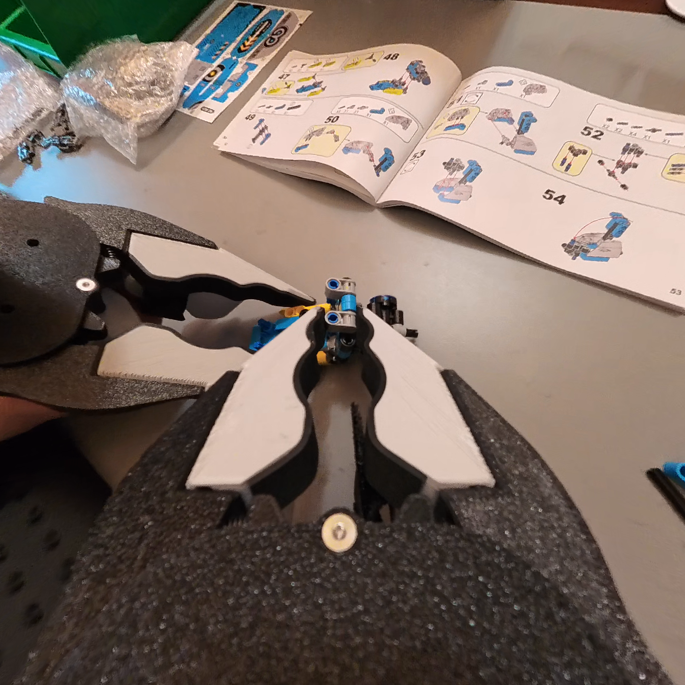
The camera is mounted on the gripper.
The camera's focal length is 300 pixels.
distance camera the spot at 71,51
=> 0.310 m
So how far away from us is the spot at 335,285 in this picture?
=> 0.147 m
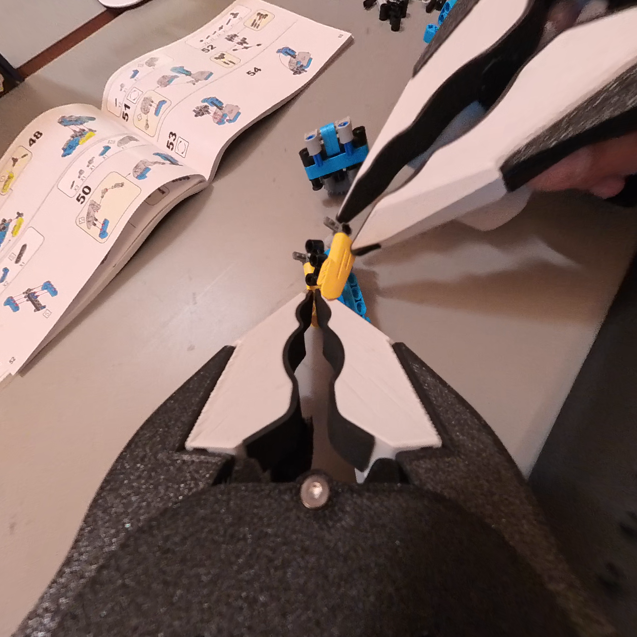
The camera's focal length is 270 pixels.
distance camera the spot at 580,57
=> 0.074 m
So how far away from us is the spot at 114,143 in this picture?
=> 0.186 m
